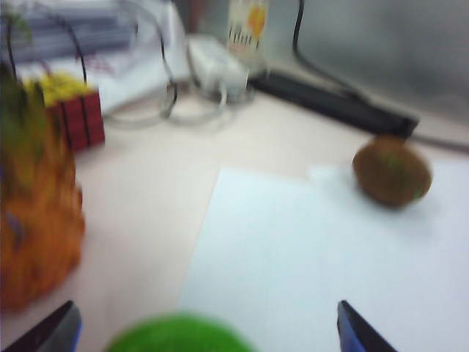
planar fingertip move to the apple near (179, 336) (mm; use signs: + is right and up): (-14, -38)
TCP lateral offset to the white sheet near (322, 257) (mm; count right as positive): 70
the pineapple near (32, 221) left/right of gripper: left
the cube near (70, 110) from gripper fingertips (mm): 273
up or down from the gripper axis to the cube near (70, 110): down
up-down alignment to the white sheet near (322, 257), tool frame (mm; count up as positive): -105
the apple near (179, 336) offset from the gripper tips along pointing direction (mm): 14
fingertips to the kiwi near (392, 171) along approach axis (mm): 190
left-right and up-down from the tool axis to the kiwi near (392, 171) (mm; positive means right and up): (139, -68)
